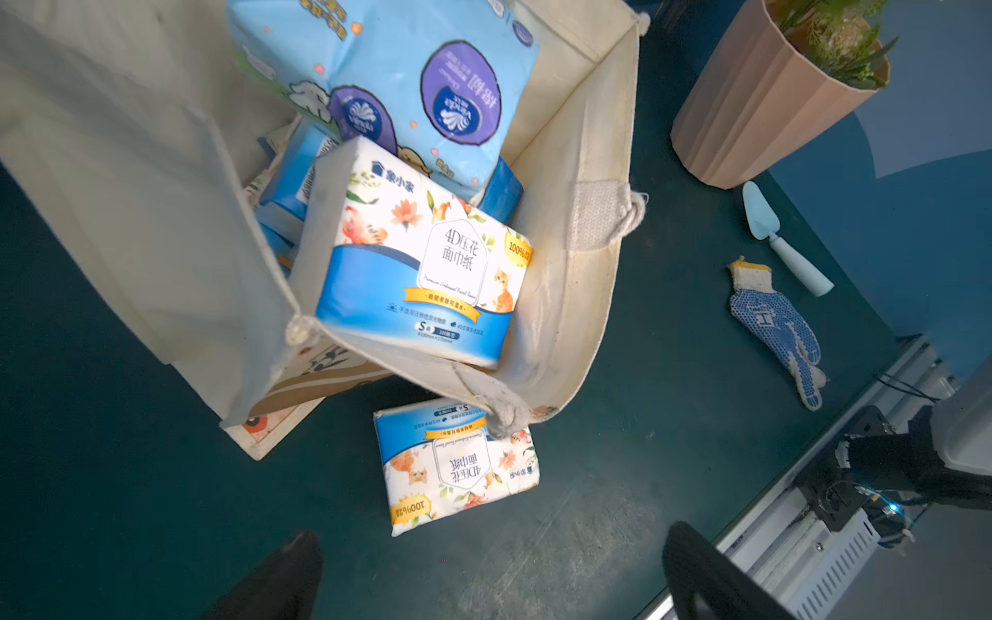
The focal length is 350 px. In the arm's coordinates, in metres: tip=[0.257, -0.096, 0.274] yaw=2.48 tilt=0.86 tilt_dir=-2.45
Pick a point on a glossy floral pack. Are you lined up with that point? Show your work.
Glossy floral pack: at (449, 470)
Going straight down, the gripper lands at: (433, 486)
Gap right in the picture ≈ 0.012 m
Gap up in the picture ≈ 0.011 m
Picture right, in the arm's axes = (cos(yaw), sin(yaw)) = (cos(2.48), sin(2.48)) = (-0.789, 0.614)
Picture up, in the arm's axes = (-sin(yaw), cos(yaw)) = (-0.614, -0.789)
Move = gap right × picture right + gap up × picture up = 0.012 × (-0.789, 0.614) + 0.011 × (-0.614, -0.789) = (-0.016, -0.001) m
Target = tip + move = (0.257, -0.096) + (-0.016, -0.001) = (0.241, -0.097) m
Distance to move = √((-0.016)² + (-0.001)²) = 0.016 m
Lined up (within 0.02 m)? 0.016 < 0.02, so yes
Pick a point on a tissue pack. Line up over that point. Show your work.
Tissue pack: at (421, 265)
Going straight down, the gripper lands at: (433, 486)
Gap right in the picture ≈ -0.023 m
Gap up in the picture ≈ 0.100 m
Picture right, in the arm's axes = (cos(yaw), sin(yaw)) = (cos(2.48), sin(2.48)) = (-0.789, 0.614)
Picture up, in the arm's axes = (-sin(yaw), cos(yaw)) = (-0.614, -0.789)
Move = gap right × picture right + gap up × picture up = -0.023 × (-0.789, 0.614) + 0.100 × (-0.614, -0.789) = (-0.043, -0.093) m
Target = tip + move = (0.257, -0.096) + (-0.043, -0.093) = (0.214, -0.189) m
Distance to move = √((-0.043)² + (-0.093)²) = 0.102 m
Already lined up (within 0.02 m)? 0.102 ≥ 0.02, so no
